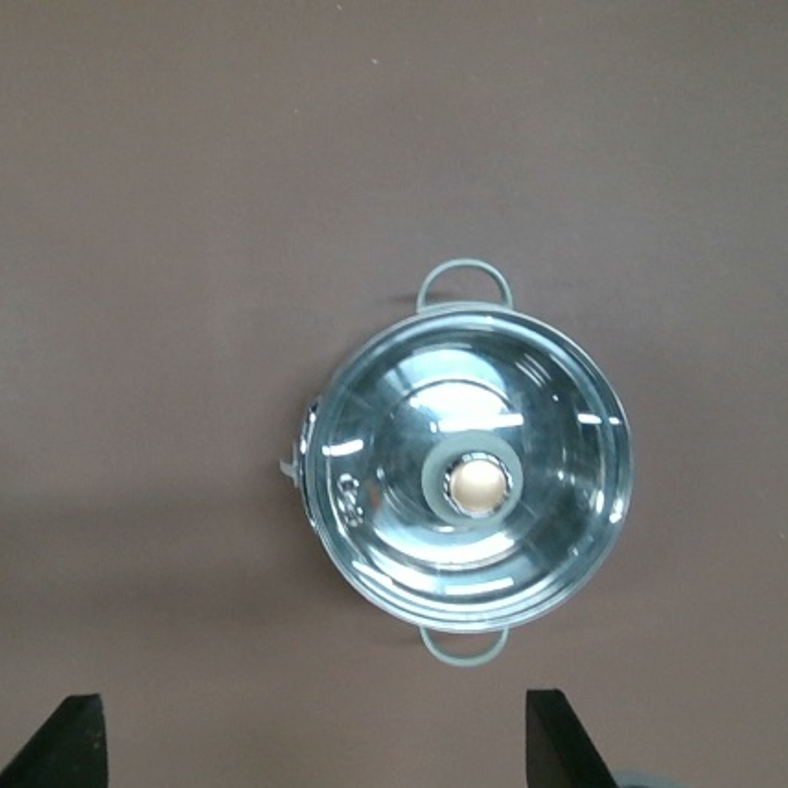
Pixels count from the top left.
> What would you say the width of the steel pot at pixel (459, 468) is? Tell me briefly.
241 mm, roughly.
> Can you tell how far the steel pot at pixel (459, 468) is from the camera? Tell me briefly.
About 469 mm.
